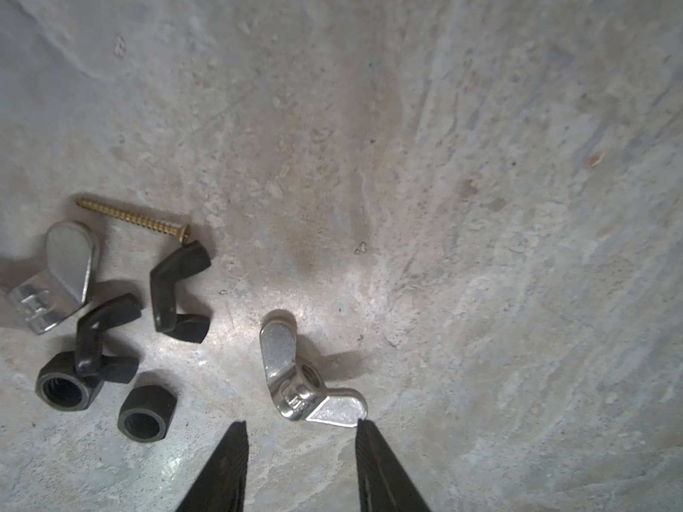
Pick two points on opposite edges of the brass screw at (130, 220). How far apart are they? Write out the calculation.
Actual size ~ 3.8 cm
Opposite edges: (79, 206), (188, 236)
Size in the image = sqrt((188 - 79)**2 + (236 - 206)**2) = 113 px
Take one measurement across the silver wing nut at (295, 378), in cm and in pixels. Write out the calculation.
Actual size ~ 5.2 cm
Opposite edges: (260, 341), (343, 427)
Size in the image = sqrt((343 - 260)**2 + (427 - 341)**2) = 120 px
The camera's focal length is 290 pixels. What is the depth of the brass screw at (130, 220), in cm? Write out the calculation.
Depth = focal length * actual size / size in the image = 290 * 3.8 / 113 = 9.8 cm
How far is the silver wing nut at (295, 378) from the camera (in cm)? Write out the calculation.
Depth = focal length * actual size / size in the image = 290 * 5.2 / 120 = 12.6 cm
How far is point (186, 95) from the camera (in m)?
0.09
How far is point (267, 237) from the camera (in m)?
0.11
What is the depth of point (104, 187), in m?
0.10
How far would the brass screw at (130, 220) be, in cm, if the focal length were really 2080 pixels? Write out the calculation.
Depth = focal length * actual size / size in the image = 2080 * 3.8 / 113 = 69.9 cm
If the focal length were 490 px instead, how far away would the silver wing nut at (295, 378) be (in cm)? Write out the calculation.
Depth = focal length * actual size / size in the image = 490 * 5.2 / 120 = 21.2 cm
